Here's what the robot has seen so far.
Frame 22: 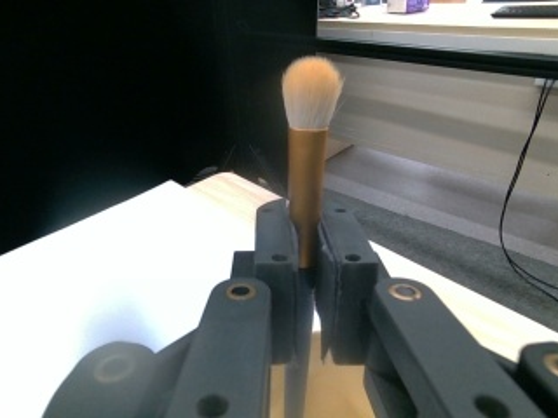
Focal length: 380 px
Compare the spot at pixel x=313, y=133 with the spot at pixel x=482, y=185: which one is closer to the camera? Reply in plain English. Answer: The spot at pixel x=313, y=133, by the look of it.
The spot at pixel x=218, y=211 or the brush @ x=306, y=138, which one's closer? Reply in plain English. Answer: Going with the brush @ x=306, y=138.
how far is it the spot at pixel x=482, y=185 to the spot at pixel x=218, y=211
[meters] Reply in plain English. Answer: My estimate is 1.599 m.
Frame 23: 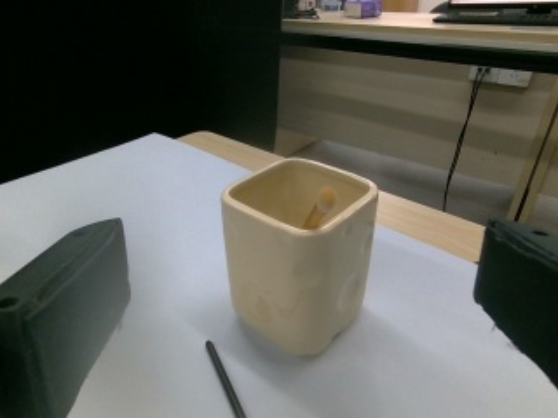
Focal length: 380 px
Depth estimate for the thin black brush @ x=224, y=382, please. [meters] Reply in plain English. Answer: Approximately 0.247 m.
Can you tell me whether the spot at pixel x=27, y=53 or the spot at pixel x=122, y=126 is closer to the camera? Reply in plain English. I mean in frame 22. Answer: Pretty sure it's the spot at pixel x=27, y=53.
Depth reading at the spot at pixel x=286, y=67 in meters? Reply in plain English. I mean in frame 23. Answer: It's roughly 1.707 m from the lens.
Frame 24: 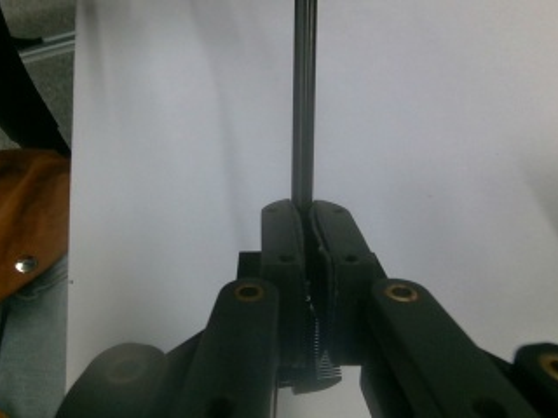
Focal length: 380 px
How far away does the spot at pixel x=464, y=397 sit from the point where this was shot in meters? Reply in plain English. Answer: The depth is 0.047 m.
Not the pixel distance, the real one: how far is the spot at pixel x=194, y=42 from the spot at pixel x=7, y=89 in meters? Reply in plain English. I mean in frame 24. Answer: About 0.272 m, straight-line.
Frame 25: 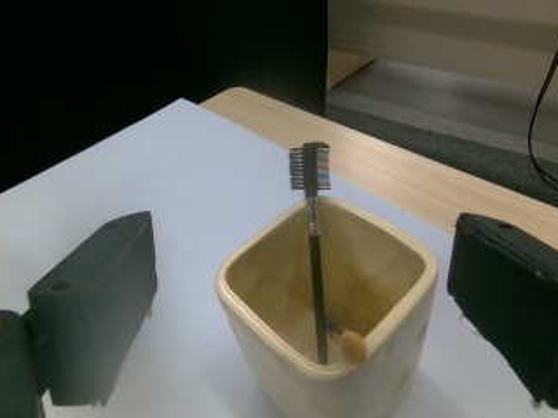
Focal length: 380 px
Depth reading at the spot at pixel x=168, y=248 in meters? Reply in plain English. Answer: It's roughly 0.352 m from the lens.
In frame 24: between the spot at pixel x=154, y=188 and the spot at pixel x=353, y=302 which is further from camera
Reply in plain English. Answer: The spot at pixel x=154, y=188 is more distant.
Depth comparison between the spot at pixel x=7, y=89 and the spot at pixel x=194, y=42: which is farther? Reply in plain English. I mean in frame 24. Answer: It would be the spot at pixel x=7, y=89.
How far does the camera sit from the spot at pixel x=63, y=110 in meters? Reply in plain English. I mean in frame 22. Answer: The spot at pixel x=63, y=110 sits about 0.886 m away.
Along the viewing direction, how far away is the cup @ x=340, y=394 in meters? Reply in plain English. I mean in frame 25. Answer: 0.150 m, roughly.
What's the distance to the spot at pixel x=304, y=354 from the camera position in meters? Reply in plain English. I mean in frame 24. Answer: 0.081 m or so.
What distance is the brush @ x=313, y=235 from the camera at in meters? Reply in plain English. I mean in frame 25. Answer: About 0.205 m from the camera.
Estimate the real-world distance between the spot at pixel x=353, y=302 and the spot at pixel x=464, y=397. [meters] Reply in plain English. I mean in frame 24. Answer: That's roughly 0.030 m.
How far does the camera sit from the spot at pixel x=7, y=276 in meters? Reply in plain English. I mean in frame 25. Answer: 0.355 m from the camera.
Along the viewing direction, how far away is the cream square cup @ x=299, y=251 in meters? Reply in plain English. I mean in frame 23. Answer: About 0.209 m from the camera.
